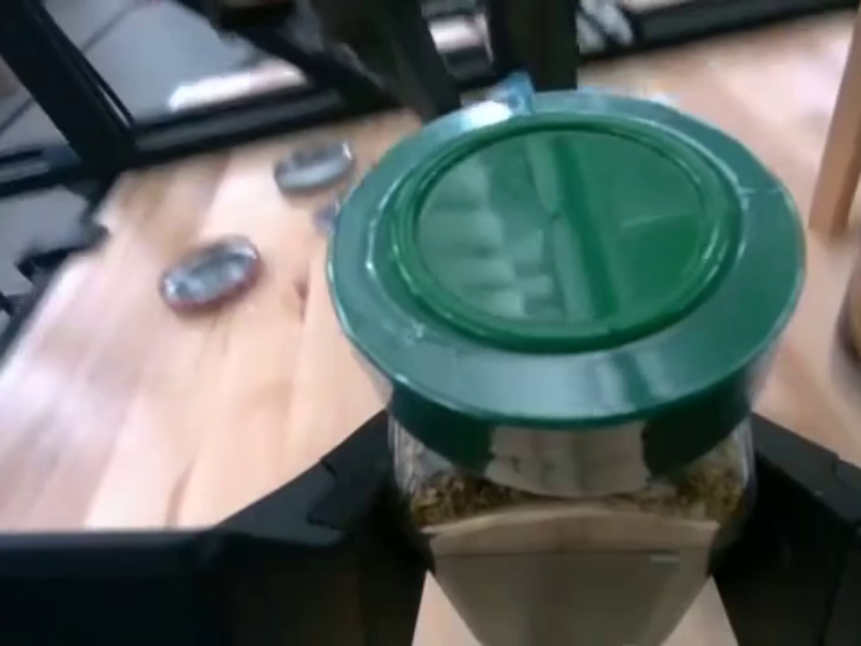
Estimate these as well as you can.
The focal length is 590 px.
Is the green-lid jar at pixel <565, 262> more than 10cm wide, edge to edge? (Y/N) N.
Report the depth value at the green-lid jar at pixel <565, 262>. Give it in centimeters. 6.3cm.
